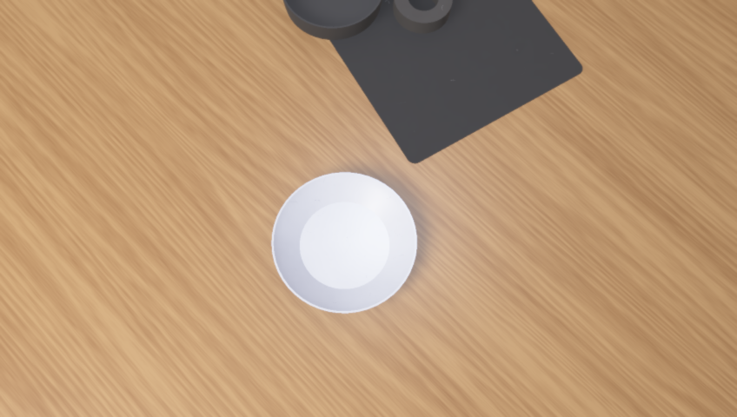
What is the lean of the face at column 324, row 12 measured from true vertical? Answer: 90 deg.
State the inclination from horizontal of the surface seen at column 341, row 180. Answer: 38 deg.
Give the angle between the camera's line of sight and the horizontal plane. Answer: 72 deg.
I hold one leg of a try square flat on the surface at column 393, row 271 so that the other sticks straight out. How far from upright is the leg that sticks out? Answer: 33 deg.
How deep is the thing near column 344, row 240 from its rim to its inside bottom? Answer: 0.6 inches.
